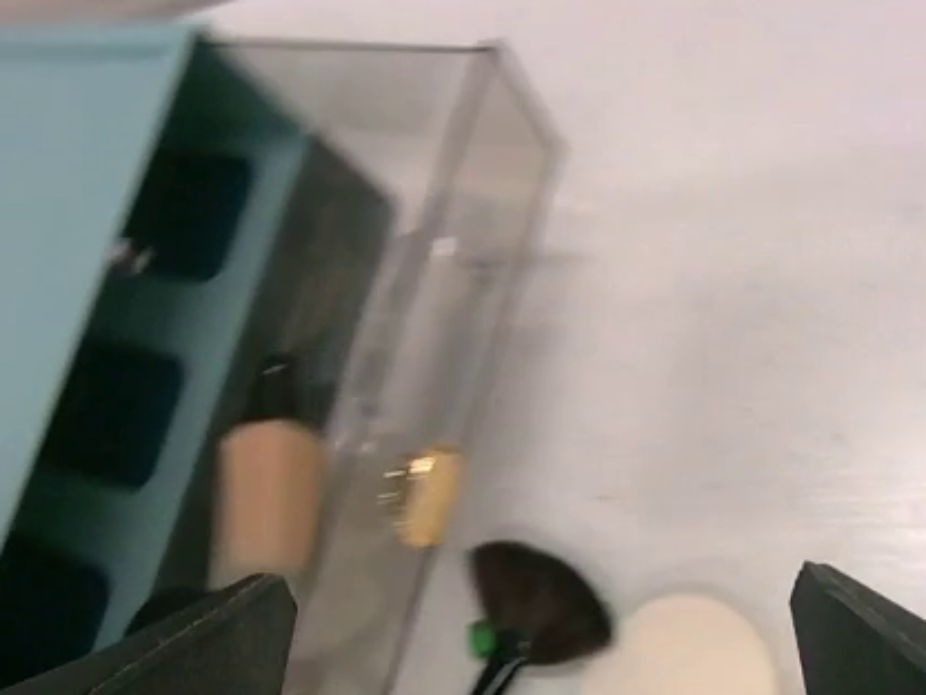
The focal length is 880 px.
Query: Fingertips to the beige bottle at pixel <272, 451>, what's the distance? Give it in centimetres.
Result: ~23.8 centimeters
